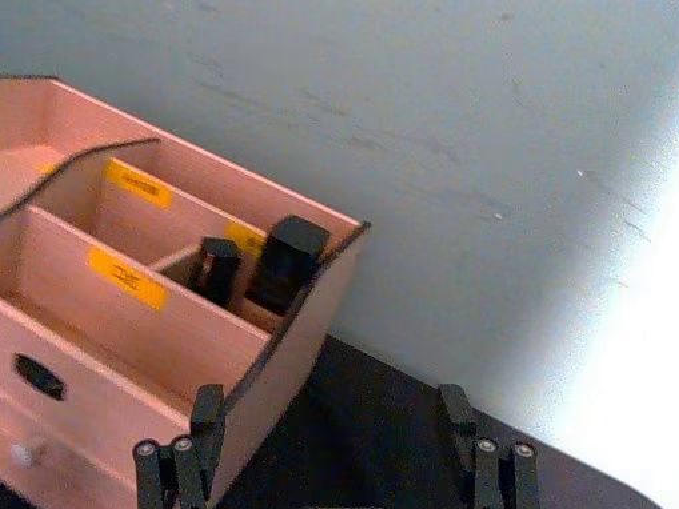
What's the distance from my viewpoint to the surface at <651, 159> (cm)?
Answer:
37 cm
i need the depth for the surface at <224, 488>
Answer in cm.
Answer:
29 cm
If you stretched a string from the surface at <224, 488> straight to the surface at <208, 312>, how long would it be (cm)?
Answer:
10 cm
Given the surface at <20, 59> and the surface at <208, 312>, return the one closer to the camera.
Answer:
The surface at <208, 312>
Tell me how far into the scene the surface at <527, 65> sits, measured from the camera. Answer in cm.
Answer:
37 cm
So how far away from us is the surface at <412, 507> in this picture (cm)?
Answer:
34 cm
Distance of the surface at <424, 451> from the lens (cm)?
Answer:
38 cm
